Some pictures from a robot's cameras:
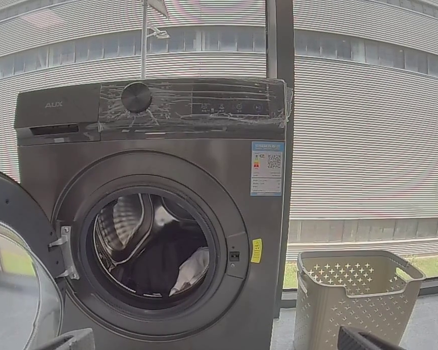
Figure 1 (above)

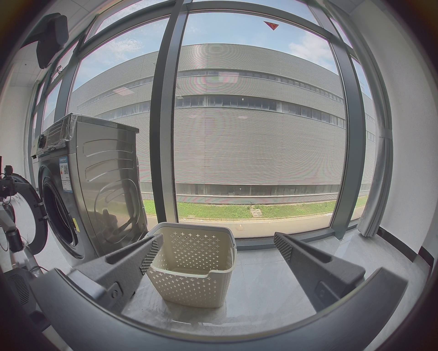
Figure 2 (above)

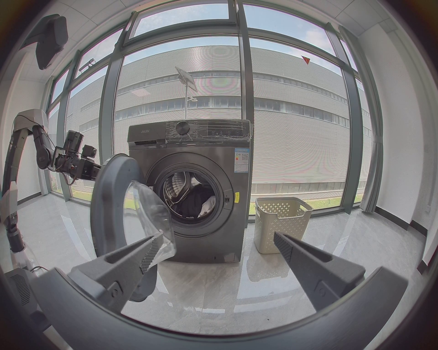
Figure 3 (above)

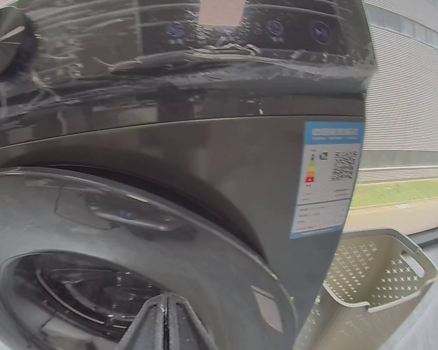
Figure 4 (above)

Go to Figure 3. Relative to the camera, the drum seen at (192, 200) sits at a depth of 63.4 cm.
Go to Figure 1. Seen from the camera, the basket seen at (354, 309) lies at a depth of 63.2 cm.
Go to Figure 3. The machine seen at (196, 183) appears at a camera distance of 59.3 cm.
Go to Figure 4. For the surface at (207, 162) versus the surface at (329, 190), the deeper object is the surface at (329, 190).
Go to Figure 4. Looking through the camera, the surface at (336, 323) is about 42.6 cm away.
